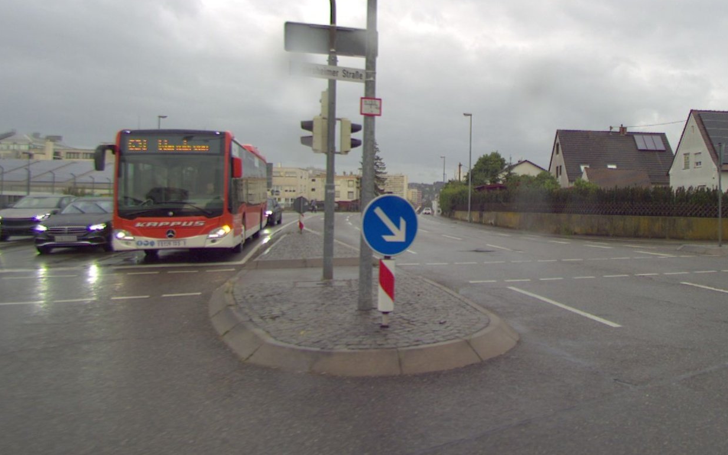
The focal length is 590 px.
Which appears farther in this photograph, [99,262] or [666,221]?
[666,221]

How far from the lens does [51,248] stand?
17330mm

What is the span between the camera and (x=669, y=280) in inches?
371

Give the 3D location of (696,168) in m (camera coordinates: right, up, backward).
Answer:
(26.55, 4.48, -43.90)

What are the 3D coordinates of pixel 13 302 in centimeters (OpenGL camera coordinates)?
(-472, -96, -873)

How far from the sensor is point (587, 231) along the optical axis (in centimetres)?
2686

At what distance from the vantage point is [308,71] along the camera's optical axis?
6500 mm

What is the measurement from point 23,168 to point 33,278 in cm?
2480

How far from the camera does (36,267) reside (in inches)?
508

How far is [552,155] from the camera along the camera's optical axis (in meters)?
68.0

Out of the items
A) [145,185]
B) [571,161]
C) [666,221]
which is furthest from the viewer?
[571,161]

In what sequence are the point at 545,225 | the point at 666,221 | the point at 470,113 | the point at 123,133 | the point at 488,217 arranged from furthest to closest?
the point at 470,113 → the point at 488,217 → the point at 545,225 → the point at 666,221 → the point at 123,133

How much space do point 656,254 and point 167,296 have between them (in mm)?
11698

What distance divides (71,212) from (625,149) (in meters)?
59.1

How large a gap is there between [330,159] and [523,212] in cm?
2374

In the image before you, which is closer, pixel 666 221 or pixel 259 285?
pixel 259 285

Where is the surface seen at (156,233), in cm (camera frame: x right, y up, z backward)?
(-449, -9, -1357)

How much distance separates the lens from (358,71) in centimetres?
673

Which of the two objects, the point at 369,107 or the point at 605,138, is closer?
the point at 369,107

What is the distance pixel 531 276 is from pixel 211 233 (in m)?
7.30

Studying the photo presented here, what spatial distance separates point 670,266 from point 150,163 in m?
13.5

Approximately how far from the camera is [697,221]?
2274cm

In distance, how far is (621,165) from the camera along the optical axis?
201 ft
